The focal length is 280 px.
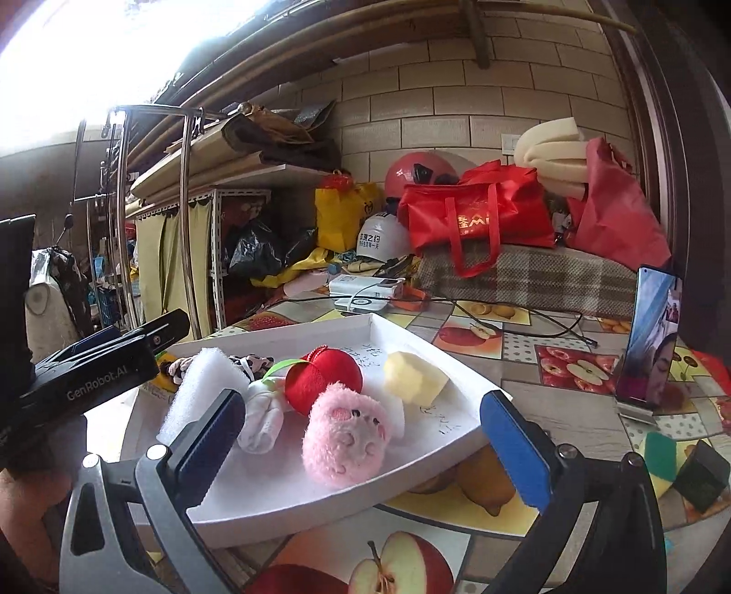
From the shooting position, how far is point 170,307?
1.230m

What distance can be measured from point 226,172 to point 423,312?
754 millimetres

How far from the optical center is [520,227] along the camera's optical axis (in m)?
0.575

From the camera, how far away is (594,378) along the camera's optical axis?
0.271 metres

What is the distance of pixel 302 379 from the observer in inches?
8.58

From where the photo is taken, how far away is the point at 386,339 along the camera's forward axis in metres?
0.378

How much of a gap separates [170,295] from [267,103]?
3.785ft

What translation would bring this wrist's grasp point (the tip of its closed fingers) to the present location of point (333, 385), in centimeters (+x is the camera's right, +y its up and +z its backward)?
(-2.3, -2.0, -7.4)

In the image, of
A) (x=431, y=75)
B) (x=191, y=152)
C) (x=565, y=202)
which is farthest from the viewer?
(x=431, y=75)

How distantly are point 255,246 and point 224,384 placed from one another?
864 mm

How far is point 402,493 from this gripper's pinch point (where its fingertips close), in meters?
0.104

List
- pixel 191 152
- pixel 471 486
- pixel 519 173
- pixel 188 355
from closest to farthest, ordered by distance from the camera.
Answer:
pixel 471 486 < pixel 188 355 < pixel 519 173 < pixel 191 152

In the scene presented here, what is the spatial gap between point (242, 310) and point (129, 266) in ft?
6.393

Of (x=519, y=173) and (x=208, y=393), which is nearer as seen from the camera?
(x=208, y=393)

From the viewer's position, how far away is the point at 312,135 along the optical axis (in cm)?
100.7

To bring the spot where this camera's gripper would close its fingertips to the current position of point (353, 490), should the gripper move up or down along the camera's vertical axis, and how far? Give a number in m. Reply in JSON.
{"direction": "down", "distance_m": 0.064}

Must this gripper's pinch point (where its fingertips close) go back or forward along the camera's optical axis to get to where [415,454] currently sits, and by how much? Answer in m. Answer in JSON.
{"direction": "forward", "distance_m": 0.072}

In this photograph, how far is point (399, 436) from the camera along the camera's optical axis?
222mm

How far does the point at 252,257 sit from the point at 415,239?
1.923 ft

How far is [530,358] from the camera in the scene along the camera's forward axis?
34.0cm

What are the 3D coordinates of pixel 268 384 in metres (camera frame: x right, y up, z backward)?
(-0.080, -0.063, -0.226)

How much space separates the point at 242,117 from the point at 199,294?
2.295ft

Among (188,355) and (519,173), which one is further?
(519,173)

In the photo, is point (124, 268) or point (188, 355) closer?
point (188, 355)

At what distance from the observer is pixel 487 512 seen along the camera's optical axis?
141 millimetres

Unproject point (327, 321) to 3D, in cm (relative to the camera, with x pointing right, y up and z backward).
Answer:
(-4.7, -1.6, -38.4)

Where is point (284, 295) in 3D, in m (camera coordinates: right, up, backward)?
(-0.279, 0.052, -0.988)
